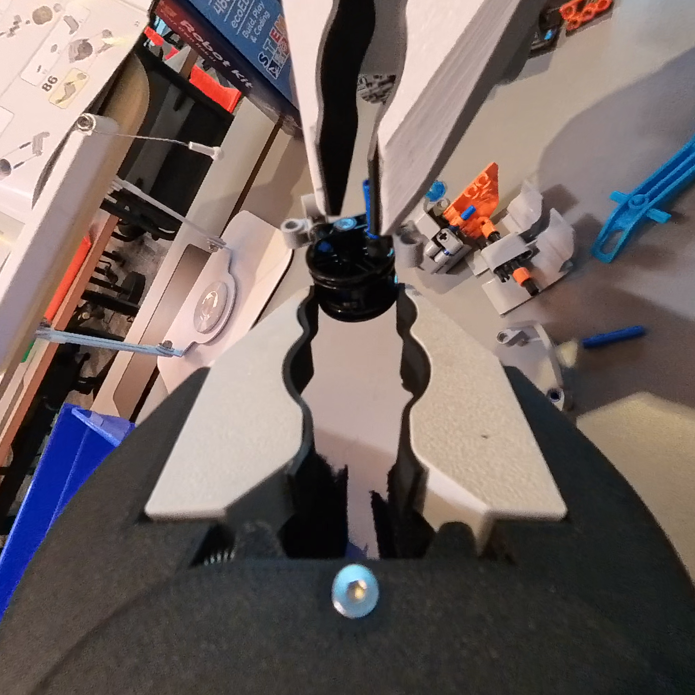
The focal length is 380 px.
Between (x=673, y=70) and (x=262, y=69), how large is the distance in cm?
31.8

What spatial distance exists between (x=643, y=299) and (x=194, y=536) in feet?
0.645

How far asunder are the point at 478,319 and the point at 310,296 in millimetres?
132

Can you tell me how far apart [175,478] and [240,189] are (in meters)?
0.497

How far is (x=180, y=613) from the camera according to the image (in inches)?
1.95

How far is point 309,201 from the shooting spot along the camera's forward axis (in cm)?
11.6

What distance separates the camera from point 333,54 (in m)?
0.092

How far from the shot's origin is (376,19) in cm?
10.3

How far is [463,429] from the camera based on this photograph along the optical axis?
7.7 cm

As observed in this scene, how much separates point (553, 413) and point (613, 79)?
0.233 m

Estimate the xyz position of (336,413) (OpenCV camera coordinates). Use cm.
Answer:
(-0.7, 4.6, 27.1)

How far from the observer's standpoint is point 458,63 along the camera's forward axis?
75 millimetres

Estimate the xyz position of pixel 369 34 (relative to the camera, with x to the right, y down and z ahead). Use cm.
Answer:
(0.6, -8.3, 9.5)

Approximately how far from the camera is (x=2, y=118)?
27.6 cm

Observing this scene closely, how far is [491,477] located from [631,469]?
12.8cm

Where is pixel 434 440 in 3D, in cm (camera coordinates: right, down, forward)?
(1.7, 1.8, 7.5)

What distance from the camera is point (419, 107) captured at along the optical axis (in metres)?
0.081

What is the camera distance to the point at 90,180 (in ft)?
0.948
